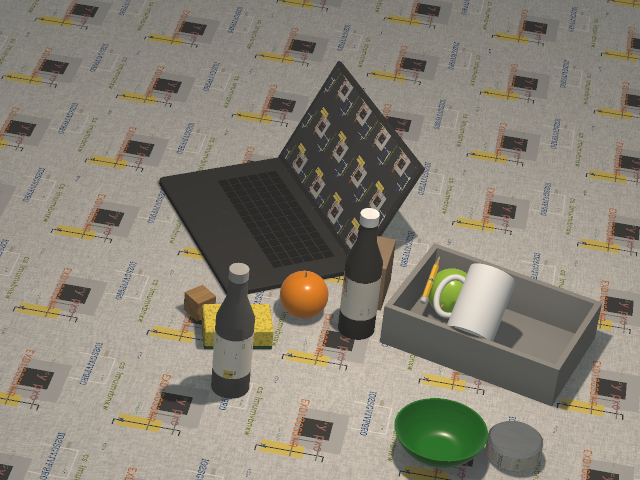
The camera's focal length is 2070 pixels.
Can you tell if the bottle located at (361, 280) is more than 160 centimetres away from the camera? Yes.
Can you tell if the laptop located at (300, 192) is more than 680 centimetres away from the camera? No.
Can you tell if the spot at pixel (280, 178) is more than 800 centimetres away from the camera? No.
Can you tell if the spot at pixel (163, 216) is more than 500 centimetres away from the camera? No.
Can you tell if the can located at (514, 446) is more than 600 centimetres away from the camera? No.
